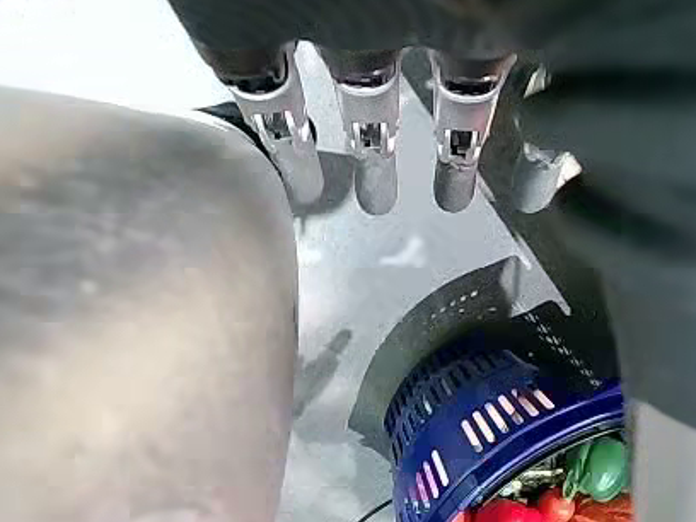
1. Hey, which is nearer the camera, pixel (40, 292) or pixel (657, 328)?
pixel (657, 328)
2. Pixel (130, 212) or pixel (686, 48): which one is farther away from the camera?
pixel (130, 212)
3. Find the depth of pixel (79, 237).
11.7 centimeters
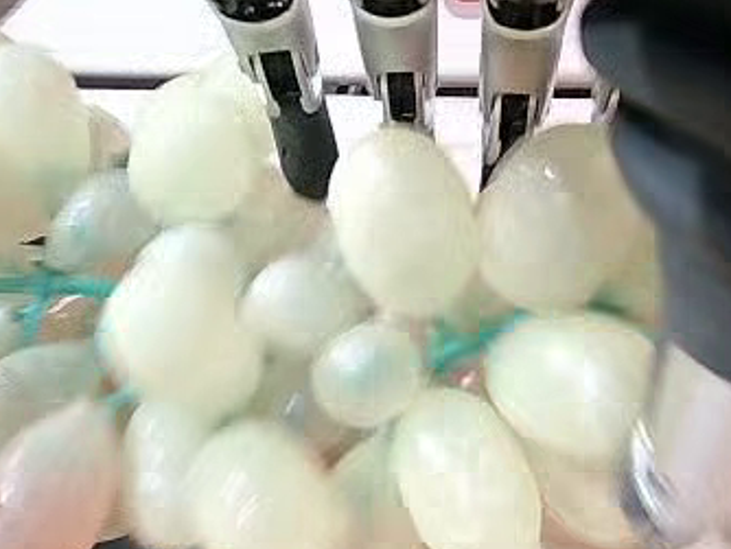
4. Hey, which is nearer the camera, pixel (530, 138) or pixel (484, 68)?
pixel (530, 138)
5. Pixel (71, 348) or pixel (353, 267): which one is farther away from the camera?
pixel (71, 348)
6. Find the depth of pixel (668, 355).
7.0 centimeters
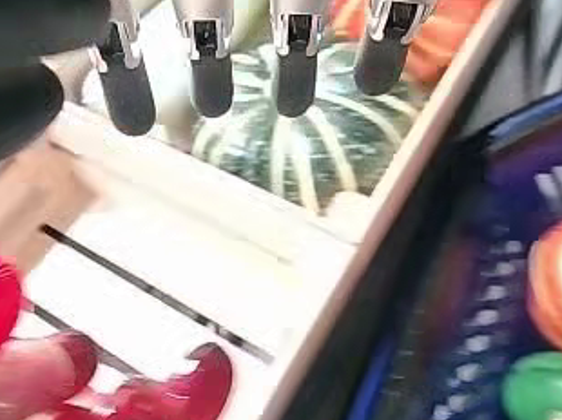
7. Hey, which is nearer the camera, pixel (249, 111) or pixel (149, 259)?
pixel (249, 111)
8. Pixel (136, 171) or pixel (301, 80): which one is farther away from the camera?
pixel (136, 171)
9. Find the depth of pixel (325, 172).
45.2 centimeters
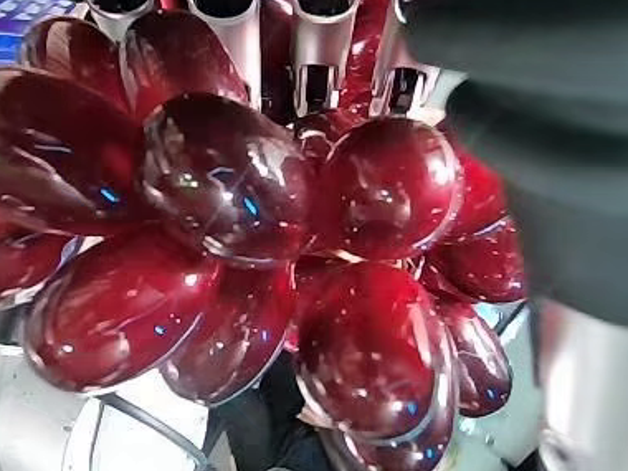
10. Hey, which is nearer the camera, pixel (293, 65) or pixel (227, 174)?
pixel (227, 174)
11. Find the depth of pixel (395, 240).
8.7 centimeters
